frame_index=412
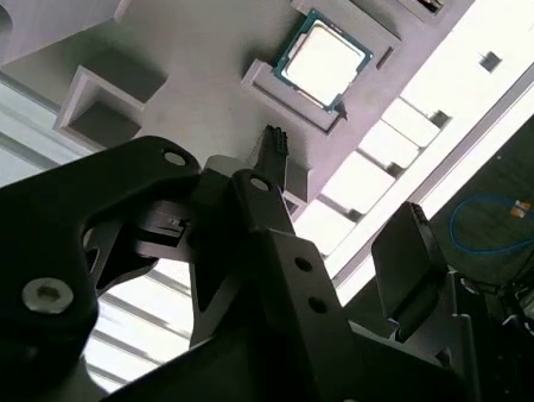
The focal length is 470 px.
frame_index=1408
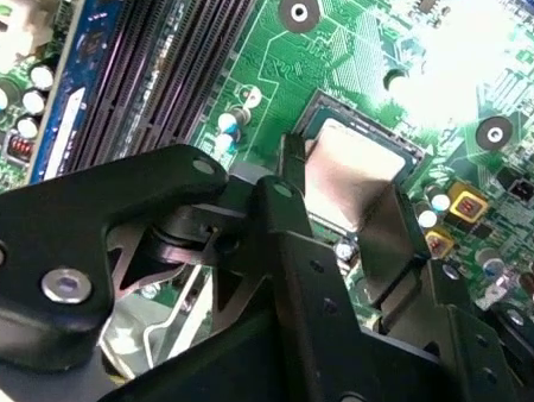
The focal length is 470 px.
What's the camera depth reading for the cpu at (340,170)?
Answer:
15.6 cm.
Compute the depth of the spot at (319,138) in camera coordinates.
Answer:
15.2 cm.
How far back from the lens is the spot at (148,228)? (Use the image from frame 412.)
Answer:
10.7 cm.
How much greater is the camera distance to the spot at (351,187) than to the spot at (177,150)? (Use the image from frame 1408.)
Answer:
4.7 cm.
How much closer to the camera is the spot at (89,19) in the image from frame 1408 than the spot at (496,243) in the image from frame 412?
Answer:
116.4 cm.
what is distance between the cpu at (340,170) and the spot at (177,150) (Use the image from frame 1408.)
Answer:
6.3 cm.
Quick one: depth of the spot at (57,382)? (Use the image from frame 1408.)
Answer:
6.5 cm.
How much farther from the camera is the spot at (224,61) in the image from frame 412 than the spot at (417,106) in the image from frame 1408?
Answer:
10.2 cm.
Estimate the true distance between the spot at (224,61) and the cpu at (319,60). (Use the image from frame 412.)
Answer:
5.2 cm.
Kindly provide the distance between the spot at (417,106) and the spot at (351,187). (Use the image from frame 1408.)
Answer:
3.4 cm.
